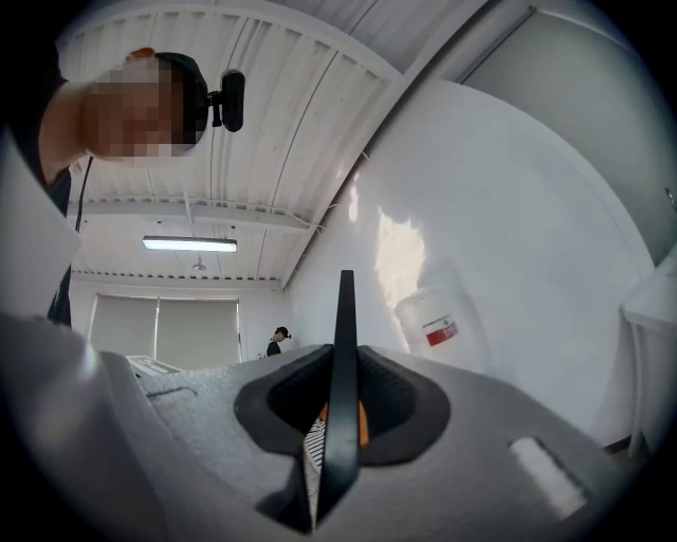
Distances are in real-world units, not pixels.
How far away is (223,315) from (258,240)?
1.889 meters

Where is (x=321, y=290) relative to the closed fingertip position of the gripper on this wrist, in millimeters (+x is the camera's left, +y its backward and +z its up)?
(287, -2092, -292)

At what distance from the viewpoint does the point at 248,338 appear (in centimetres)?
271.3

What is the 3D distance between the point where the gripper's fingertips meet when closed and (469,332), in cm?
93.4

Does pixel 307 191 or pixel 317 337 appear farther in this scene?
pixel 317 337

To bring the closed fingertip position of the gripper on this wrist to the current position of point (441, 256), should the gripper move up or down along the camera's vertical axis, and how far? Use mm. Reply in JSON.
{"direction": "up", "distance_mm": 110}

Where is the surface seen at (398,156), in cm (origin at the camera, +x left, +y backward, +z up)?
(-47.7, -115.6, 93.4)

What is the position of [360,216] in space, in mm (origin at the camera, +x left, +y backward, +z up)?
(-183, -1565, 502)

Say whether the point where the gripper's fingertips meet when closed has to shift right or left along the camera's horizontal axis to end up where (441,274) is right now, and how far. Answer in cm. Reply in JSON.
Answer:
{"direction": "right", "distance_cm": 61.8}

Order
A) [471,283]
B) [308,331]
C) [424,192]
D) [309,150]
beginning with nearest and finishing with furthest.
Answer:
[471,283] → [424,192] → [309,150] → [308,331]

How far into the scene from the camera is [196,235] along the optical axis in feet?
5.904

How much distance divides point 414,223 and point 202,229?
2.551m

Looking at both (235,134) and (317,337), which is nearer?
(235,134)

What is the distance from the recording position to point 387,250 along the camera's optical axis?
1257 mm

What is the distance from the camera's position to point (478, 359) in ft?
2.044

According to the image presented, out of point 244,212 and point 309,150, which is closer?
point 309,150

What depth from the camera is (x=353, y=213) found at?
1.658m

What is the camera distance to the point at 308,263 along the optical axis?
262.7 cm

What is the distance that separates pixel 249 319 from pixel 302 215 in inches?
93.68

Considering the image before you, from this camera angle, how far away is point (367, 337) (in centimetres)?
139.5

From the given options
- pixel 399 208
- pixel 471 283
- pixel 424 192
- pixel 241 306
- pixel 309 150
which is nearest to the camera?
pixel 471 283

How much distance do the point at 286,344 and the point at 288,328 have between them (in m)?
0.362

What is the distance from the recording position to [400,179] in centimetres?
115.5

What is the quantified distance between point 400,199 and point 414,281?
0.640m

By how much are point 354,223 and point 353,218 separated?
0.069 meters

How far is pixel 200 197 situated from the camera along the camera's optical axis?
1.408m

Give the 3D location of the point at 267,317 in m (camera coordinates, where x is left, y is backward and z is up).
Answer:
(1.593, -3.114, -1.086)
